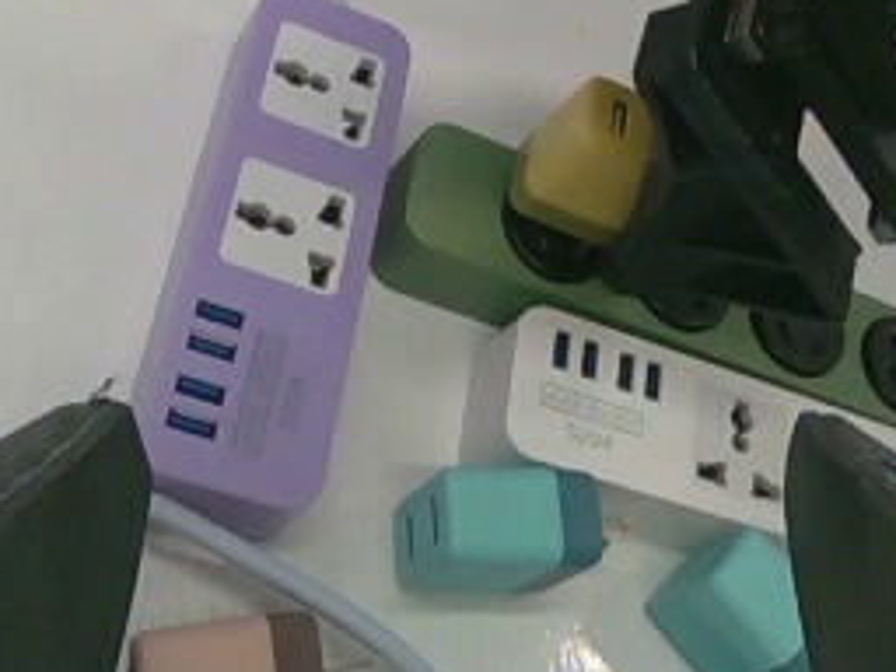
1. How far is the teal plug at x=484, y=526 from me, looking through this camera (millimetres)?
353 mm
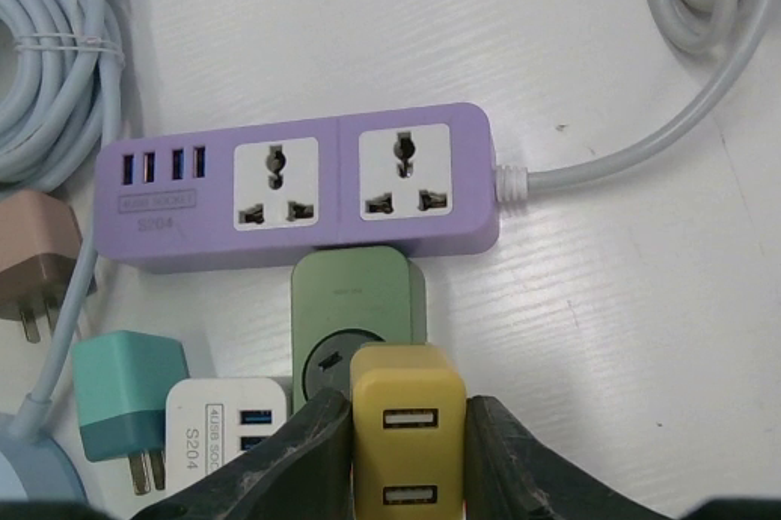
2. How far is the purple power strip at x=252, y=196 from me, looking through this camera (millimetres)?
221 mm
